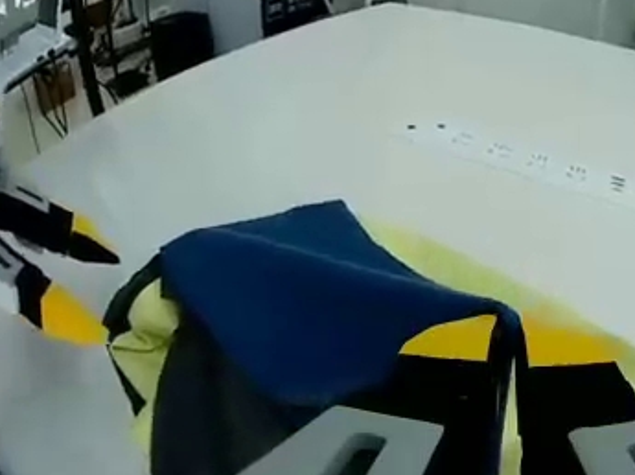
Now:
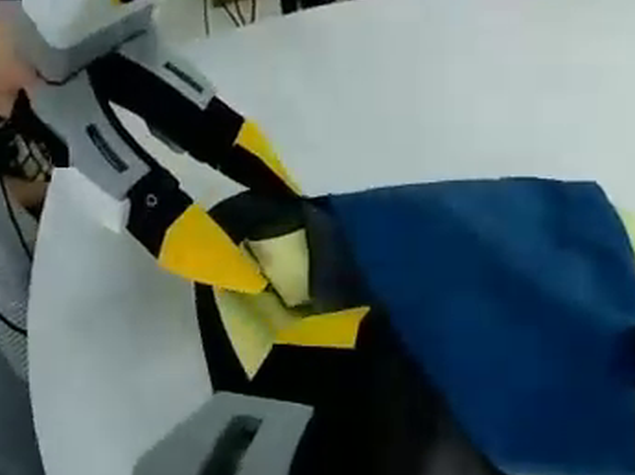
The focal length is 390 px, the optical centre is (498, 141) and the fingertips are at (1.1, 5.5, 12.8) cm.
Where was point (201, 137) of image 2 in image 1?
[50, 234]
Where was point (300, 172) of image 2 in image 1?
[117, 239]
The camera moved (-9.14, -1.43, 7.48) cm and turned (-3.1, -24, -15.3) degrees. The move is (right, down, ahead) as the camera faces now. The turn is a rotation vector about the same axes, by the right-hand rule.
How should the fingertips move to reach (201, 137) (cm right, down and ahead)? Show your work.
Same point in image 1: (50, 234)
Lens distortion: too large to triangulate
Estimated depth ≈ 14.4 cm
Right of the camera ≈ -13.9 cm
Down from the camera ≈ -0.2 cm
Offset = (right, down, depth) - fingertips = (-13.9, -0.2, 14.4) - (1.1, 5.5, 12.8) = (-15.0, -5.7, 1.6) cm
Between the fingers? no
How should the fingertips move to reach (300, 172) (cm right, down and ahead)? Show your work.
Same point in image 1: (117, 239)
Lens distortion: too large to triangulate
Estimated depth ≈ 23.8 cm
Right of the camera ≈ -13.3 cm
Down from the camera ≈ 2.1 cm
Offset = (right, down, depth) - fingertips = (-13.3, 2.1, 23.8) - (1.1, 5.5, 12.8) = (-14.4, -3.4, 11.0) cm
Between the fingers? no
